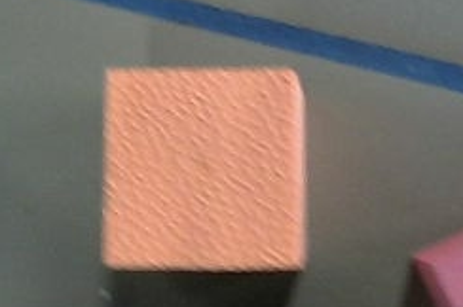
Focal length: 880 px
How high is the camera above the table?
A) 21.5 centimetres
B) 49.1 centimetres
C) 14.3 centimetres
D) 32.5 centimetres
D)
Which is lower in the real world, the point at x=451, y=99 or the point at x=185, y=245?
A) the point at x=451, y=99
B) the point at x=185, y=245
A)
